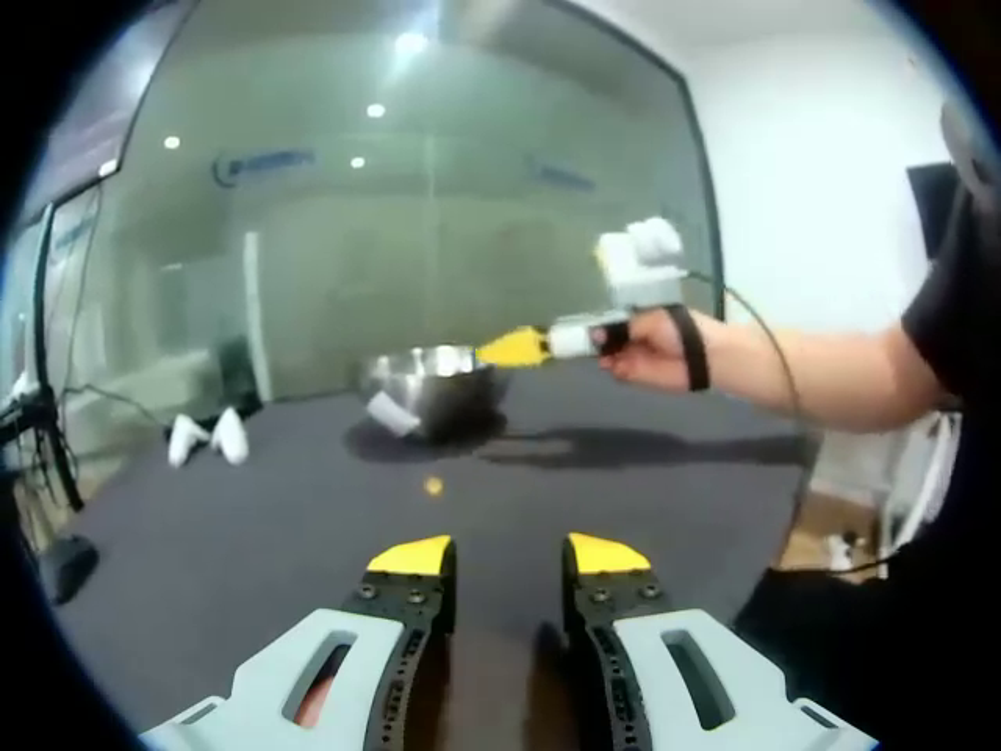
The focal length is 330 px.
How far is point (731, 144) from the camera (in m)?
0.943
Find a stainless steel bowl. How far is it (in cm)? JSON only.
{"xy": [423, 391], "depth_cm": 31.0}
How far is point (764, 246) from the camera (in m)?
1.011
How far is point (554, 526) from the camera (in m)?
0.217
